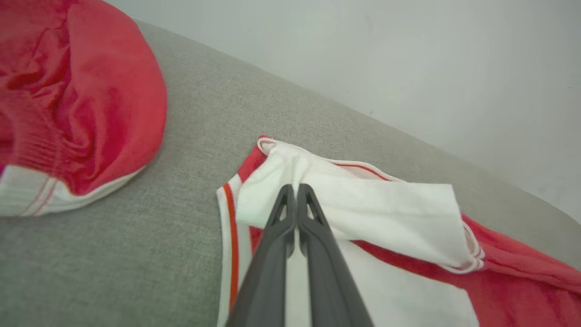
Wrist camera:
Along the viewing direction, how far away is the pale wall @ (x=408, y=54), in cm? -> The camera is 49.7 cm from the pale wall @ (x=408, y=54).
How far does the camera sit from pixel (x=514, y=179), in cm? -> That's 73.1 cm.
What's the depth to pixel (x=350, y=116), in cm? -> Its depth is about 27.7 cm.
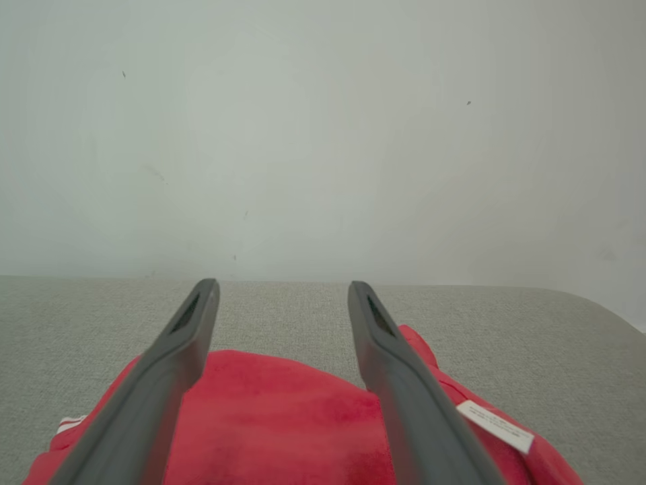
Along the viewing direction, how far away is pixel (x=122, y=175), in cm? -> The camera is 57.0 cm from pixel (x=122, y=175).
How far does the camera sit from pixel (x=393, y=381), in cm? -> That's 7.4 cm.
What's the depth to pixel (x=186, y=201), in cm? -> Its depth is about 60.0 cm.
